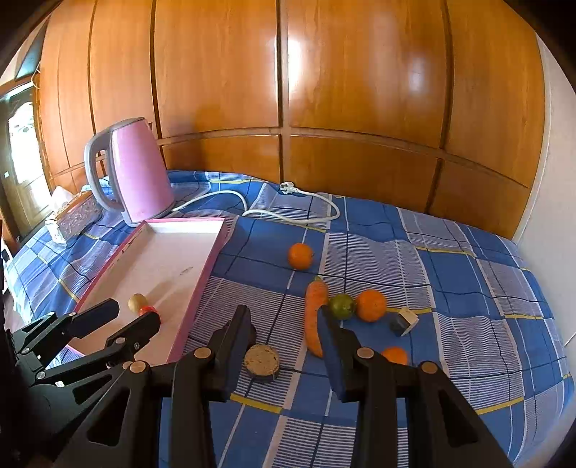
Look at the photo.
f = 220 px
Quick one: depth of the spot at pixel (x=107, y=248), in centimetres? approx. 36.9 cm
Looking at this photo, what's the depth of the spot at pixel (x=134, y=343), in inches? approx. 4.2 in
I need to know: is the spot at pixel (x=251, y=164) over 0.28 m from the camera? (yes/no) yes
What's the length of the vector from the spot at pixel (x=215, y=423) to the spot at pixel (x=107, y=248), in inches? approx. 16.4 in
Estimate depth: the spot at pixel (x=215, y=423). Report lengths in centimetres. approx. 15.4 cm
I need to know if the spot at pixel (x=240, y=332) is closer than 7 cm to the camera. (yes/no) no
